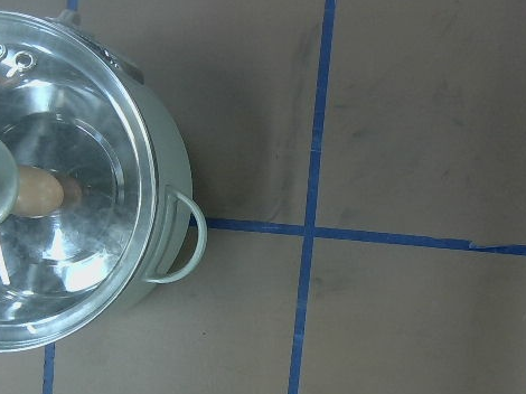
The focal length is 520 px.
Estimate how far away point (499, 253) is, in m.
0.489
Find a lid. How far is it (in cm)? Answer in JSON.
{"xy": [10, 82], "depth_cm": 41.4}
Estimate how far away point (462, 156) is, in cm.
48.3
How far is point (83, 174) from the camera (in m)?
0.444
